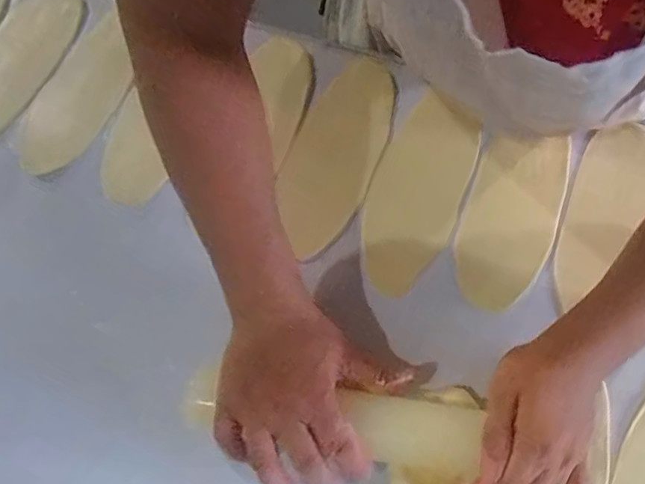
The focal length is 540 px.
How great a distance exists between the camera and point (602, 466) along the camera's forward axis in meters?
0.41

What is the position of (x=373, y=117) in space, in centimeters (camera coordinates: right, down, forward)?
(5.6, -13.2, 57.2)

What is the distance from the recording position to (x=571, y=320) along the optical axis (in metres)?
0.38

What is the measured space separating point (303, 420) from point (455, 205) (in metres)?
0.25

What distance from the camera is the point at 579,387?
14.06 inches

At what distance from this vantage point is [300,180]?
541 millimetres

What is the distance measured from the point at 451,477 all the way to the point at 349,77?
416mm

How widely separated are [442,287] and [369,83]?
0.24 meters

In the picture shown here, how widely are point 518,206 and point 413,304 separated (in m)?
0.15

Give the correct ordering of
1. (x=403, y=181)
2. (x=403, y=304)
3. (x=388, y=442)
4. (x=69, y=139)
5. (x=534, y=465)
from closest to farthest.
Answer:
(x=534, y=465)
(x=388, y=442)
(x=403, y=304)
(x=403, y=181)
(x=69, y=139)

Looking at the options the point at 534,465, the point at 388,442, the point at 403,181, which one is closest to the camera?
the point at 534,465

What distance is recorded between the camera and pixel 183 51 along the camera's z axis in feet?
1.38

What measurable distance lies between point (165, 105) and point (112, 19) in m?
0.29

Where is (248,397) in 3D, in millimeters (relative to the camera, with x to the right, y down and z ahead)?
(-52, 113, 400)

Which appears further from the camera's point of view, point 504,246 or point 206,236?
point 504,246

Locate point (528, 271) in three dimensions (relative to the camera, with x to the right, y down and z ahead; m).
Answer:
(0.193, 0.028, 0.484)

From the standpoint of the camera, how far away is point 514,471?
1.162 ft

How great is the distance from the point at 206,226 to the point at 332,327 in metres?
0.12

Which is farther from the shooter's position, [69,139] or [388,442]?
[69,139]

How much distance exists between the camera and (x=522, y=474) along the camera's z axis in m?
0.35

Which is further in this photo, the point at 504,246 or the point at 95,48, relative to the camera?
the point at 95,48

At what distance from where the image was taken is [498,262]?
0.49 m

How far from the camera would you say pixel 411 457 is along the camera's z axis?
1.369 feet
